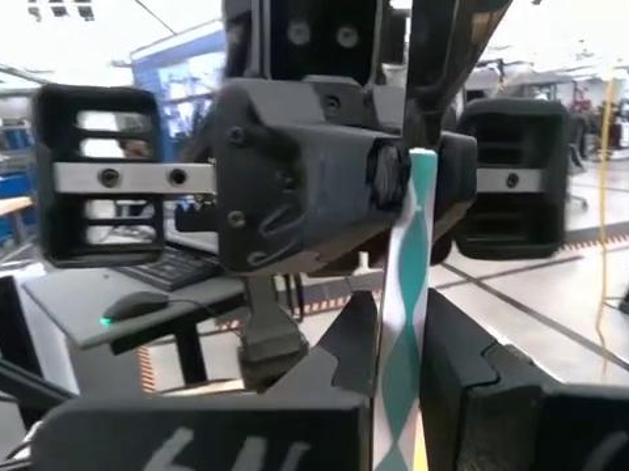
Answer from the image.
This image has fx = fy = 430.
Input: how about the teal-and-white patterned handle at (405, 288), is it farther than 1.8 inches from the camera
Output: yes
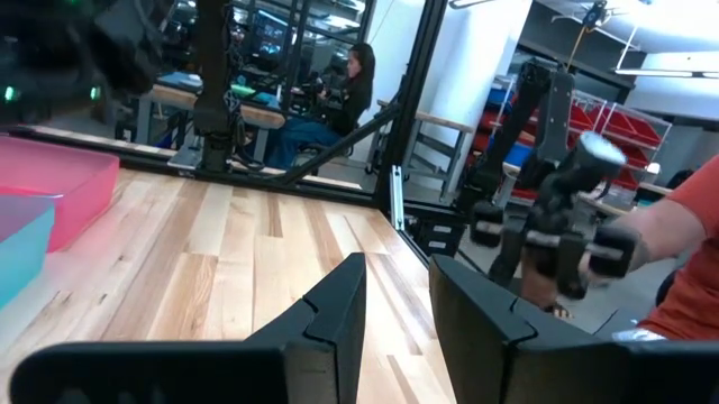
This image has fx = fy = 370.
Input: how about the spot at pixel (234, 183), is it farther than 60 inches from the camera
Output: no
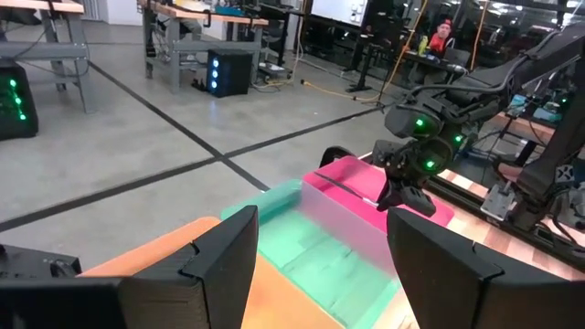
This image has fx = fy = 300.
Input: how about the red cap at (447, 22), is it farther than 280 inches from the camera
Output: no
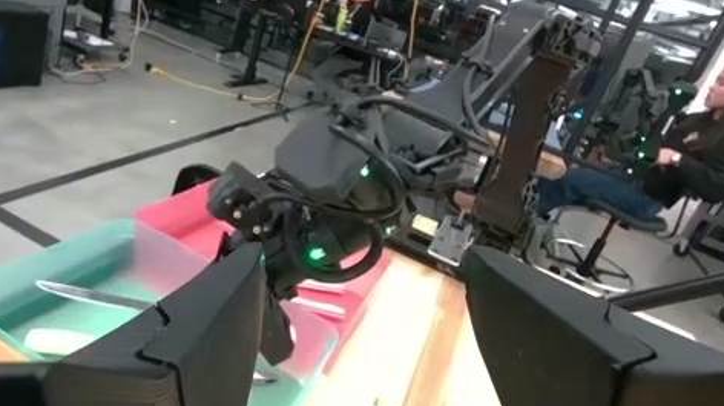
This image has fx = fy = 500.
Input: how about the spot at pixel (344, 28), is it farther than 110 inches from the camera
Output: yes
